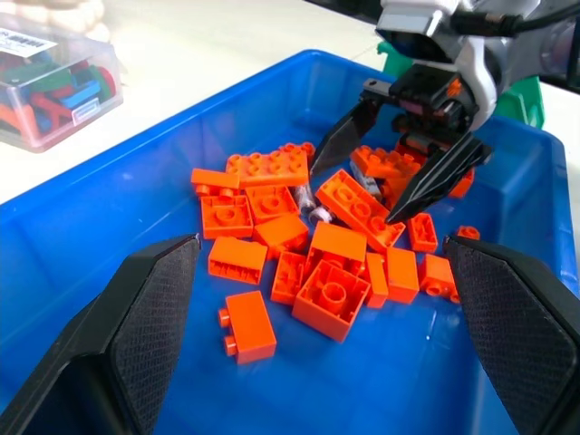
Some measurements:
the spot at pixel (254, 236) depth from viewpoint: 22.5 cm
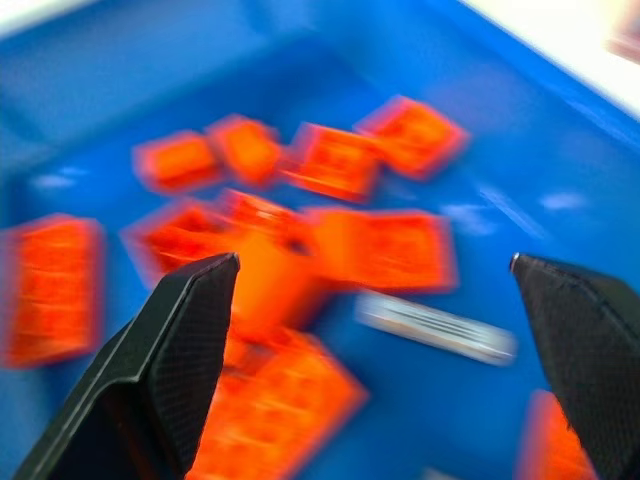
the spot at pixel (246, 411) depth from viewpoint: 12.9 cm
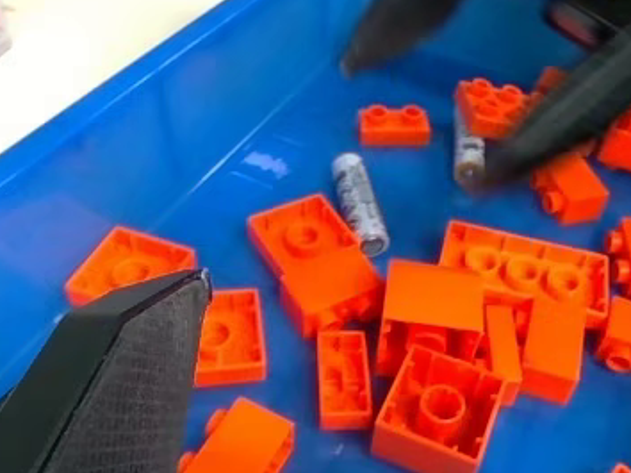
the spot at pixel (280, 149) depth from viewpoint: 30.4 cm
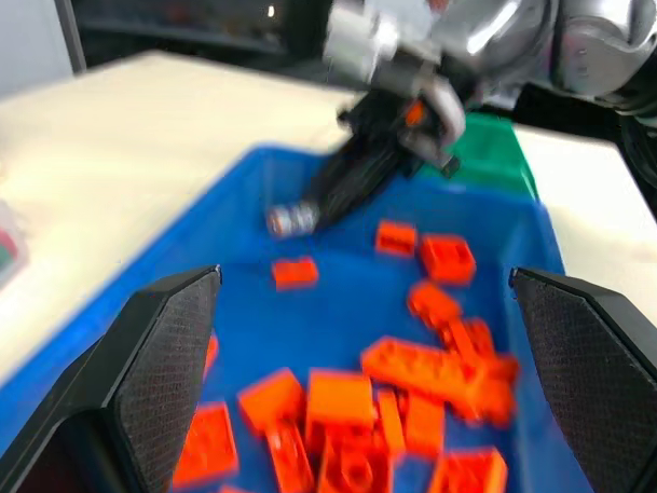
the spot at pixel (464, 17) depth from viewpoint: 24.3 cm
